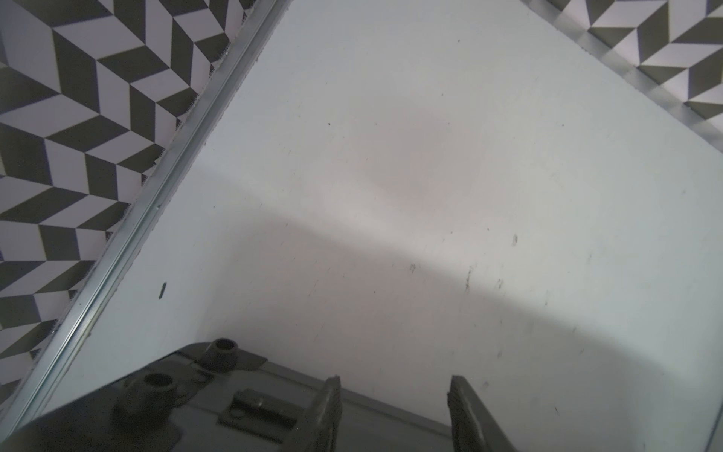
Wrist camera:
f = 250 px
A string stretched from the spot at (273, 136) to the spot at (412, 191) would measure eleven centimetres.
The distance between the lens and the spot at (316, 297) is eighteen centimetres.
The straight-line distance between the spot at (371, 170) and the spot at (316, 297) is ten centimetres.
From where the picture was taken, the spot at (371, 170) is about twenty centimetres away.
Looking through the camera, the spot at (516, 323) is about twenty centimetres away.
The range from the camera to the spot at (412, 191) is twenty centimetres.
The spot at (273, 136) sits nineteen centimetres from the camera.
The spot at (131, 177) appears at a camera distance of twenty-one centimetres.
